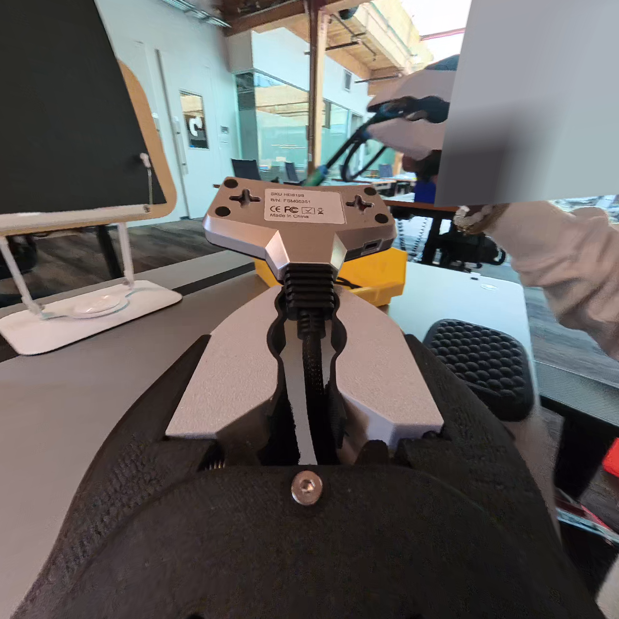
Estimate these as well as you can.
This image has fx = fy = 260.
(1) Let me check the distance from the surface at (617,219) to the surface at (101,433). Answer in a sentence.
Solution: As the crow flies, the surface at (617,219) to the surface at (101,433) is 596.1 centimetres.
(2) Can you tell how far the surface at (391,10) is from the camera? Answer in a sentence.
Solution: Relative to the camera, the surface at (391,10) sits at a depth of 443.2 centimetres.
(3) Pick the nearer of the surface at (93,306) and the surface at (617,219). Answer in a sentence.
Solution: In this photo, of the surface at (93,306) and the surface at (617,219), the one closer to the camera is the surface at (93,306).
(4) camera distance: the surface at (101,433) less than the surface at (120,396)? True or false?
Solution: True
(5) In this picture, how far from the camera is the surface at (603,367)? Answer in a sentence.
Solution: The distance from the camera to the surface at (603,367) is 146.3 centimetres.
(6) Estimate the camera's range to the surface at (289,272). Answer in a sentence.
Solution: The camera sees the surface at (289,272) at a depth of 11.6 centimetres.
